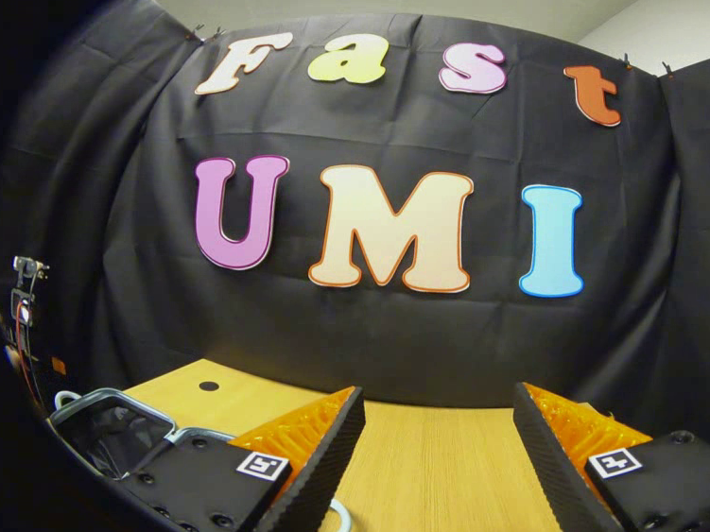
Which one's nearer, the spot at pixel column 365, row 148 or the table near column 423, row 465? the table near column 423, row 465
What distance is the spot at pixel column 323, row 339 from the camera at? 74 centimetres
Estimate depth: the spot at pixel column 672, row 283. 54 centimetres
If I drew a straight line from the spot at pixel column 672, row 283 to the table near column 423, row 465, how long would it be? 94 centimetres
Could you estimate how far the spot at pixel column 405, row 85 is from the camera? 70 centimetres
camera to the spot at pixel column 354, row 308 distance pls 72 centimetres
